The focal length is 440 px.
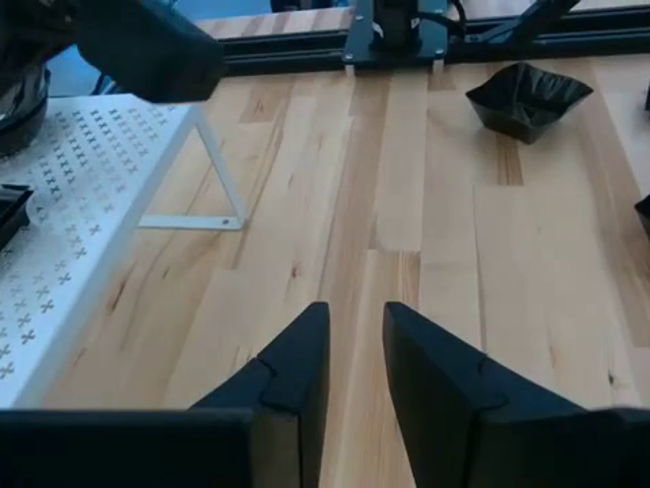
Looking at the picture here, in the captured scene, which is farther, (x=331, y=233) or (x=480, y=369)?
(x=331, y=233)

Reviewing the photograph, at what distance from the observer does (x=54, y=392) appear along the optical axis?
0.326 m

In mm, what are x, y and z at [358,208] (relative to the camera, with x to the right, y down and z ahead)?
(30, -33, 405)

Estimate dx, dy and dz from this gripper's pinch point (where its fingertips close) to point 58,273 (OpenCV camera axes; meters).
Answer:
(-0.141, -0.006, 0.106)

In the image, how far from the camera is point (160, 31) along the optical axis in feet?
0.496

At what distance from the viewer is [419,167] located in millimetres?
429

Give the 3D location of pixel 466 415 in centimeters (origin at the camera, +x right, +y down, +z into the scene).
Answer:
(2.0, 2.4, 6.1)

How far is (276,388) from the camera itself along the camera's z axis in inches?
2.51

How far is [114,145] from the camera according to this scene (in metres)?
0.282

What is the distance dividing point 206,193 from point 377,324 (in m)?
0.232

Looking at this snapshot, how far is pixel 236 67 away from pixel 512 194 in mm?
403

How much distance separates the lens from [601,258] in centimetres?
33.4

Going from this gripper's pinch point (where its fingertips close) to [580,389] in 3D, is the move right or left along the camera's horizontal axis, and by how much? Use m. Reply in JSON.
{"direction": "right", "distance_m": 0.152}

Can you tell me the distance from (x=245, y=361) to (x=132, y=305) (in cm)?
12.1

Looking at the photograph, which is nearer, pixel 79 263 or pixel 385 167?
pixel 79 263

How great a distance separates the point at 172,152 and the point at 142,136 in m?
0.023

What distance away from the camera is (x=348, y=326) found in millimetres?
328

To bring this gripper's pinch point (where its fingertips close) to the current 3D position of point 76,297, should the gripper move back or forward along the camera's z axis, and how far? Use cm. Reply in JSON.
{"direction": "forward", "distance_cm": 9.4}

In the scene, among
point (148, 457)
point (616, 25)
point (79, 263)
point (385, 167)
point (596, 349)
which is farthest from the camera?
point (616, 25)

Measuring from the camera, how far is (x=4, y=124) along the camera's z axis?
0.899ft

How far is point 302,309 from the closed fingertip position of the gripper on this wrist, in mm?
238

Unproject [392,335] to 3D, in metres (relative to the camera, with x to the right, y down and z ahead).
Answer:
(0.015, 0.020, 0.095)

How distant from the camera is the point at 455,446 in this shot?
0.214 feet

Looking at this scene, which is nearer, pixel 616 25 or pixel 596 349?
pixel 596 349

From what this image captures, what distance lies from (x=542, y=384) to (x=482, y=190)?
0.180 m

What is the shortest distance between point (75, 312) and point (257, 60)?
1.553ft

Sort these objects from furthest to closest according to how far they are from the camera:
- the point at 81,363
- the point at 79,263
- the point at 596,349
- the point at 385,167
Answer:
the point at 385,167
the point at 81,363
the point at 596,349
the point at 79,263
